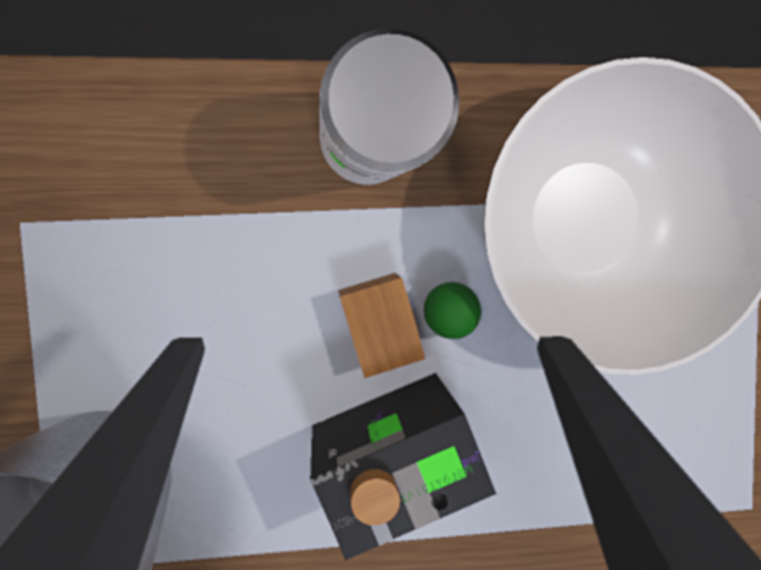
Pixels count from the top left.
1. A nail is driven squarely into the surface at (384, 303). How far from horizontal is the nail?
approx. 90°
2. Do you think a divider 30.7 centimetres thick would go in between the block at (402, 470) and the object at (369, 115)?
no
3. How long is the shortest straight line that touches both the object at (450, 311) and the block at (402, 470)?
approx. 3.1 centimetres
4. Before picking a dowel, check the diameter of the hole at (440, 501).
approx. 1.1 centimetres
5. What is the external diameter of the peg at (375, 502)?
approx. 2.8 centimetres
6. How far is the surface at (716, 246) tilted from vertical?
approx. 35°
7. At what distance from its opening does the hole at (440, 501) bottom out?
approx. 0.6 centimetres
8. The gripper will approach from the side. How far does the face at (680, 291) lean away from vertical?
approx. 36°
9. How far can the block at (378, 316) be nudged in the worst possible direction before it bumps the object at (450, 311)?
approx. 0.8 centimetres
